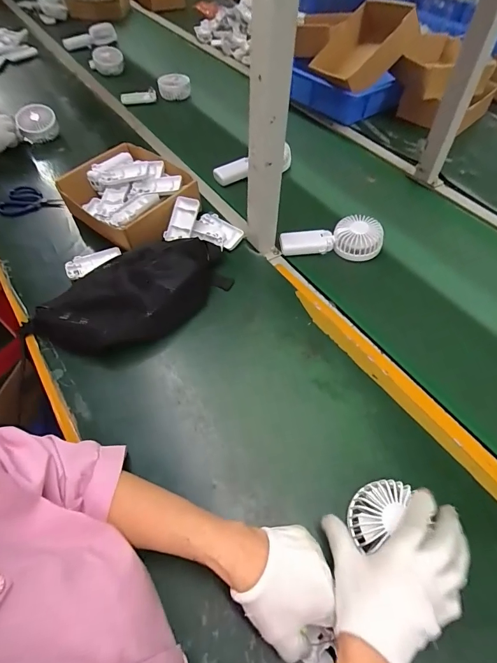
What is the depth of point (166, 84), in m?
1.02
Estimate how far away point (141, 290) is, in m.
0.53
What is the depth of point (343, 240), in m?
0.65
